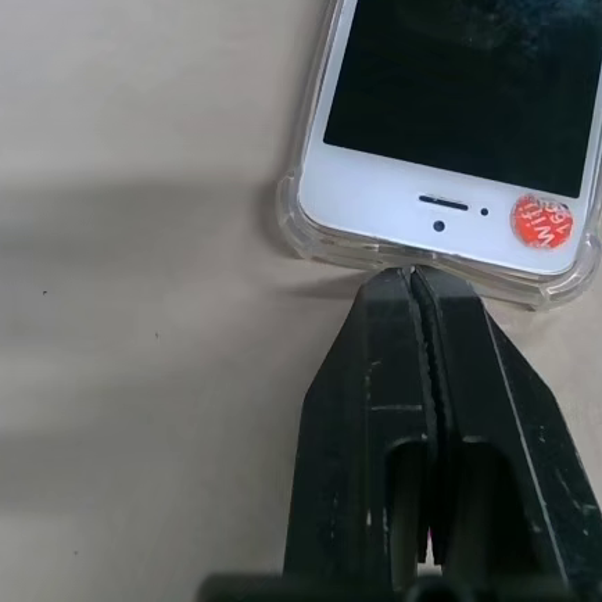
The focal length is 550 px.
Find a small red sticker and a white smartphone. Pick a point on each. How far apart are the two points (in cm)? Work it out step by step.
Small red sticker: pixel (541, 221), depth ≈ 10.4 cm
White smartphone: pixel (461, 131), depth ≈ 10.5 cm
Offset across the image ≈ 2.3 cm
Depth offset = 10.5 − 10.4 = 0.1 cm
Straight-line distance = √(offset across the image² + depth offset²) = √(2.3² + 0.1²) = 2.3 cm
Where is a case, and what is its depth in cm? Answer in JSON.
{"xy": [315, 242], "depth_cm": 10.3}
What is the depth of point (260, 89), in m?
0.11
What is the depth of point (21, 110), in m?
0.11
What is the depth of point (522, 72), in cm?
10.8
